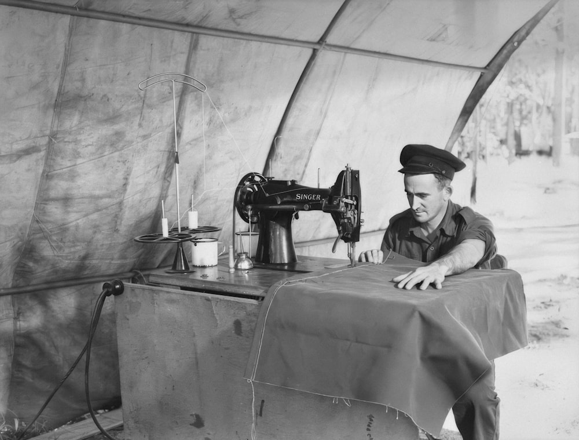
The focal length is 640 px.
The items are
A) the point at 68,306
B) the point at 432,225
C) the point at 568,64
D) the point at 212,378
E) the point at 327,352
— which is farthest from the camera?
the point at 568,64

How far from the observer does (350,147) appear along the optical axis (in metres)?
3.94

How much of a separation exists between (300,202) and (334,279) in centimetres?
46

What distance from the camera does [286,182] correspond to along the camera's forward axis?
8.16 feet

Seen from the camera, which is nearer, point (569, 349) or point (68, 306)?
point (68, 306)

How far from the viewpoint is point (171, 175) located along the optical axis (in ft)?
10.0

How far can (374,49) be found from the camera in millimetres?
3527

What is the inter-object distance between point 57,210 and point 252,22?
1.19 meters

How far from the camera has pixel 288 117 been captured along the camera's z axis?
134 inches

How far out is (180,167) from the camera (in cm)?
305

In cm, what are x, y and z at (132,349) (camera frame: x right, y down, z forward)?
(-58, 48, 237)

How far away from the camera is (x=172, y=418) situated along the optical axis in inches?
89.5

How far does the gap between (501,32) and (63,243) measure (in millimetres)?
2954

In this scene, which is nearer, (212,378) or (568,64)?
(212,378)

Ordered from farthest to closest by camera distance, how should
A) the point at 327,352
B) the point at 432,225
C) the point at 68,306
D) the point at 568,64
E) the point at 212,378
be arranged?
the point at 568,64, the point at 68,306, the point at 432,225, the point at 212,378, the point at 327,352

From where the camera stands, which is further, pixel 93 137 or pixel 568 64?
pixel 568 64

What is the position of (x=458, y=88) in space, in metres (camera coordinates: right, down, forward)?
(1.16, -0.90, 4.36)

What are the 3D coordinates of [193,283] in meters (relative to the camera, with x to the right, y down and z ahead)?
(-0.34, 0.23, 2.28)

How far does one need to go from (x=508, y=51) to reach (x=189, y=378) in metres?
3.25

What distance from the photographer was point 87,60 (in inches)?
96.0

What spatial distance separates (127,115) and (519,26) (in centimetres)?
268

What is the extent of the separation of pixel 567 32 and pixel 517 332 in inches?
133

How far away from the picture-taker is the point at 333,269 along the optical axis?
2.29m
